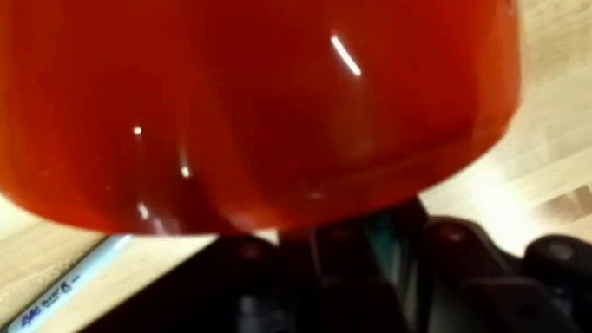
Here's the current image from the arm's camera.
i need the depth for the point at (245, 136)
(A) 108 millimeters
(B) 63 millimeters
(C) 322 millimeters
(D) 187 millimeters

(A) 108 millimeters

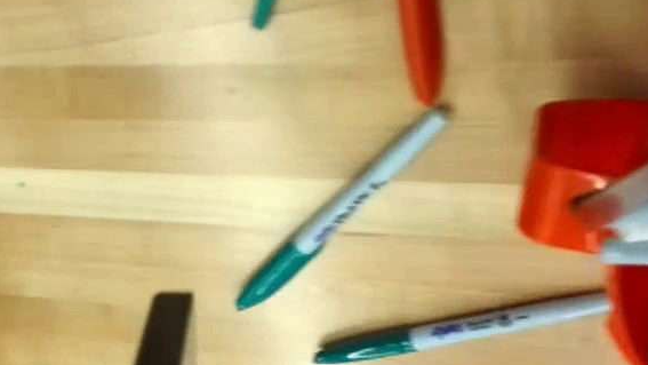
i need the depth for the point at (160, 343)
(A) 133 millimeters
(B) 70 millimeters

(A) 133 millimeters

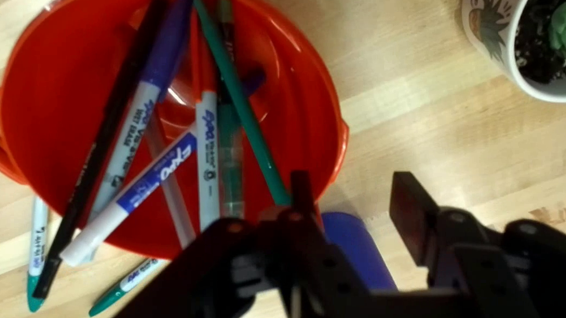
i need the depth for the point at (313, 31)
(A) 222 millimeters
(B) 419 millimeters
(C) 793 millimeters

(A) 222 millimeters

